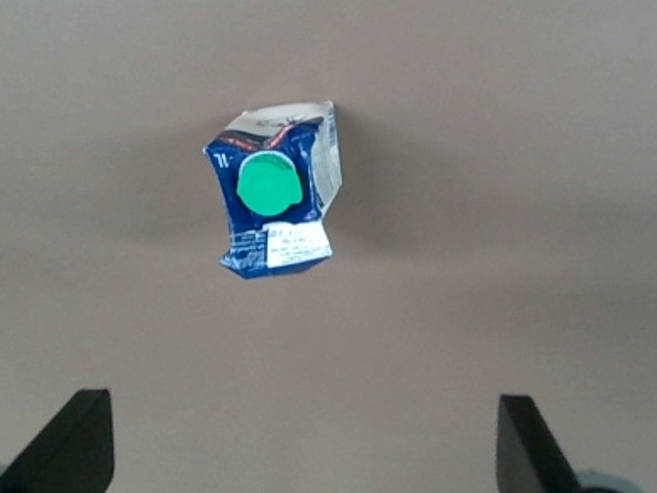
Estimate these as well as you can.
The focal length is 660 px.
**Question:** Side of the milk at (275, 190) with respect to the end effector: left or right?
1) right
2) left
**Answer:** 2

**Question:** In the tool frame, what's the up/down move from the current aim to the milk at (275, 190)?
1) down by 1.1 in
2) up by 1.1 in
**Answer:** 2

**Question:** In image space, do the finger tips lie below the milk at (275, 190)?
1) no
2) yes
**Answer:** 2

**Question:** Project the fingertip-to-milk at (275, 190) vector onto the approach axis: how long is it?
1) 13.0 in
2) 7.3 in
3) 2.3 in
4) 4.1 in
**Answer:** 2

